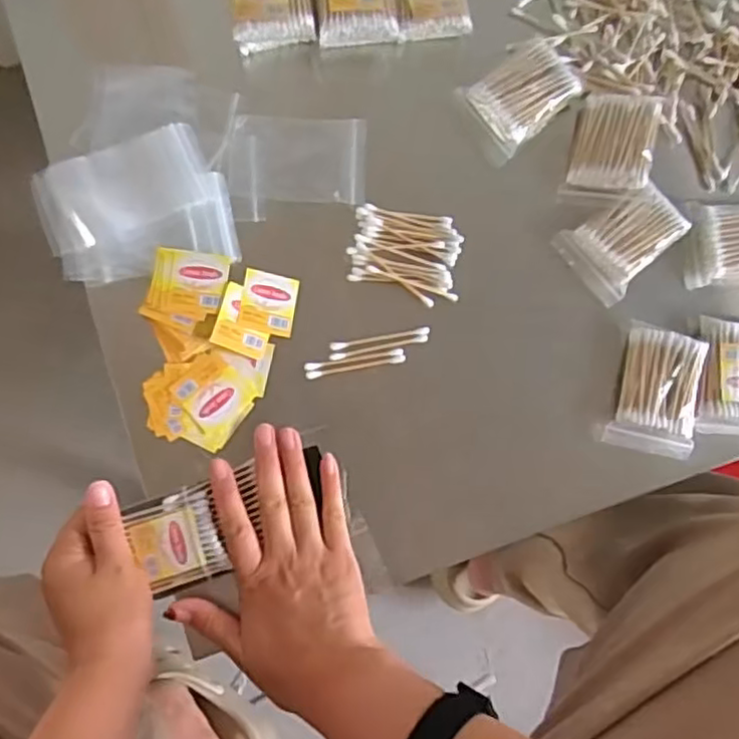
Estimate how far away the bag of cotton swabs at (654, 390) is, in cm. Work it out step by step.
Endpoints: (676, 332), (644, 452)
Real size ≈ 9.2 cm
Size in the image = √((676 − 644)² + (452 − 332)²) = 124 px
Focal length ≈ 690 px
Distance = focal length × real size ÷ size in the image = 690 × 9.2 ÷ 124 = 51.2 cm
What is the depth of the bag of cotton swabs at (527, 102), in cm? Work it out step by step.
Endpoints: (479, 128), (569, 60)
Real size ≈ 8.7 cm
Size in the image = √((569 − 479)² + (128 − 60)²) = 113 px
Distance = focal length × real size ÷ size in the image = 690 × 8.7 ÷ 113 = 53.1 cm
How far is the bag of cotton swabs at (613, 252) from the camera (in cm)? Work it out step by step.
Endpoints: (579, 276), (666, 197)
Real size ≈ 8.9 cm
Size in the image = √((666 − 579)² + (276 − 197)²) = 118 px
Distance = focal length × real size ÷ size in the image = 690 × 8.9 ÷ 118 = 52.0 cm
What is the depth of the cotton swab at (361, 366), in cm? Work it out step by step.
Endpoints: (304, 375), (405, 357)
Real size ≈ 7.4 cm
Size in the image = √((405 − 304)² + (375 − 357)²) = 103 px
Distance = focal length × real size ÷ size in the image = 690 × 7.4 ÷ 103 = 49.6 cm
